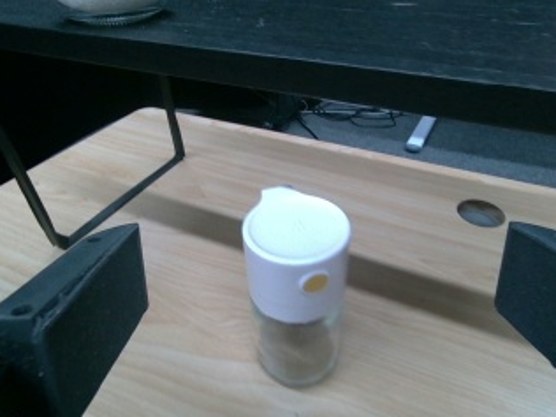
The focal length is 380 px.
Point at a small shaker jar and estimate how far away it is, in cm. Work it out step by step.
Pixel: (294, 284)
Opposite edges: (248, 282), (343, 292)
Size in the image = sqrt((343 - 248)^2 + (292 - 282)^2) = 96 px
Physical size: about 5.0 cm
Distance = focal length * physical size / size in the image = 380 * 5.0 / 96 = 19.8 cm
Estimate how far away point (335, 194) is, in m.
0.43
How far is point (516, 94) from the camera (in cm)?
13.2
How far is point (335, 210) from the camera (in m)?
0.20
